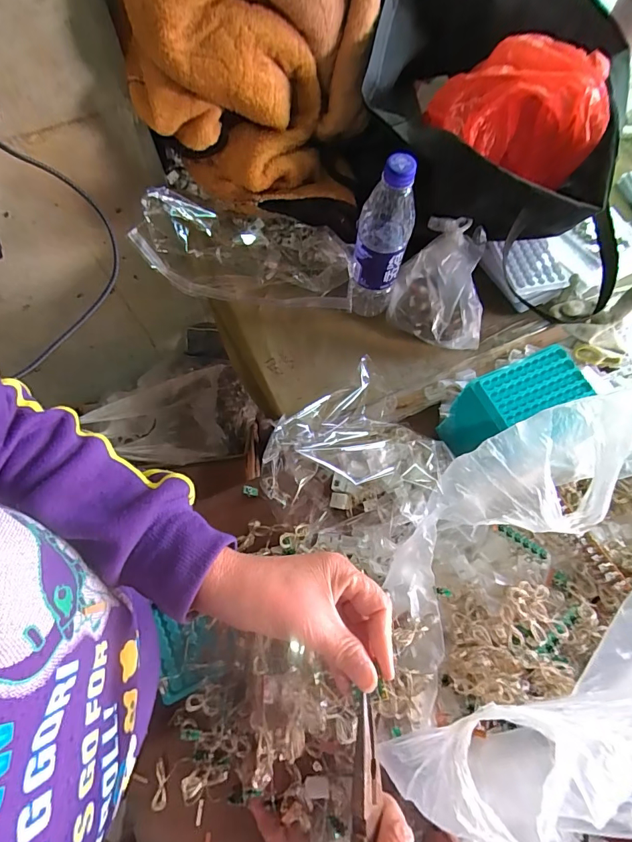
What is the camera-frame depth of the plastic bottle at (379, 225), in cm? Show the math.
Edges: (408, 153), (355, 314)
Physical size across the view ≈ 21.7 cm
Size in pixels = sqrt((408 - 355)^2 + (314 - 153)^2) = 169 px
Focal length ≈ 420 px
Distance from the camera = focal length * physical size / size in pixels = 420 * 21.7 / 169 = 53.9 cm
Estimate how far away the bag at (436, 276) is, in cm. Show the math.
Edges: (439, 218), (439, 347)
Physical size across the view ≈ 18.5 cm
Size in pixels = 347 - 218 = 129 px
Distance from the camera = focal length * physical size / size in pixels = 420 * 18.5 / 129 = 60.2 cm
